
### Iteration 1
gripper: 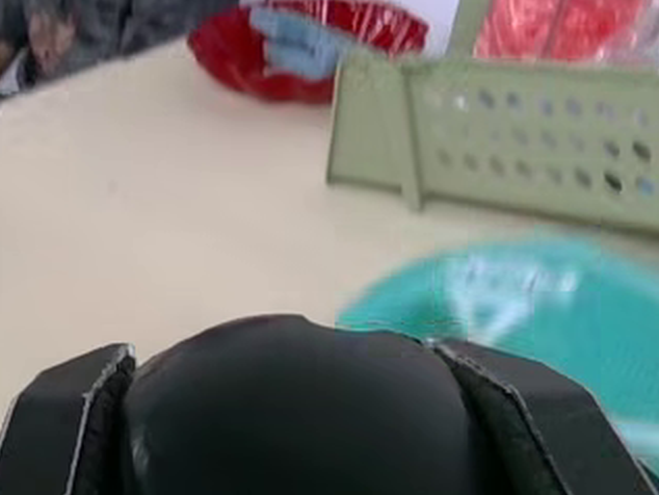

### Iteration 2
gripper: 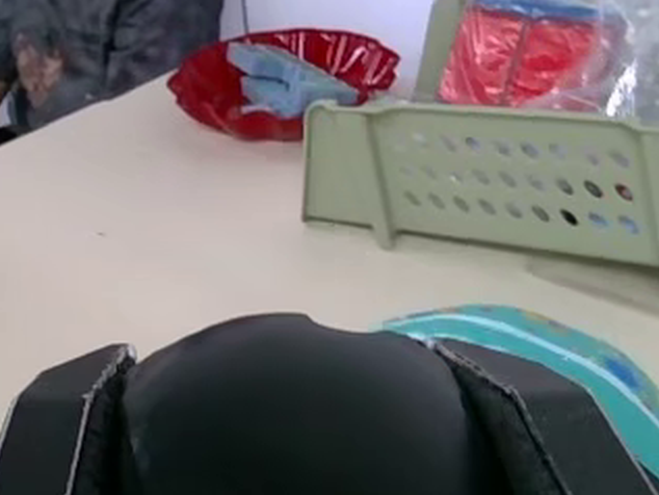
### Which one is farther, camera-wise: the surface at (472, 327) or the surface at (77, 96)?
surface at (77, 96)

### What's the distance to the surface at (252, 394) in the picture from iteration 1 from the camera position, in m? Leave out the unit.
0.072

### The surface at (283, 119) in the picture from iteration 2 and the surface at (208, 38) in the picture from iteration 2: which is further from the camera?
surface at (208, 38) in the picture from iteration 2

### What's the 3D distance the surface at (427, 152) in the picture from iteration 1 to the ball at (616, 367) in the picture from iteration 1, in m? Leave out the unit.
0.355

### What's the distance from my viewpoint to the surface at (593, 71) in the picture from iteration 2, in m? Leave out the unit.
0.615

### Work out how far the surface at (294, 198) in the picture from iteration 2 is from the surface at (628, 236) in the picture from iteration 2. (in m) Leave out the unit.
0.270

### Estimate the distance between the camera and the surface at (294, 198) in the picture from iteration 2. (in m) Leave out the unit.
0.712

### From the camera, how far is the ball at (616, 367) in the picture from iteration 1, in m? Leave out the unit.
0.257

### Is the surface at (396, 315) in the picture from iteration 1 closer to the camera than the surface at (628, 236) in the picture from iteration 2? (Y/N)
Y

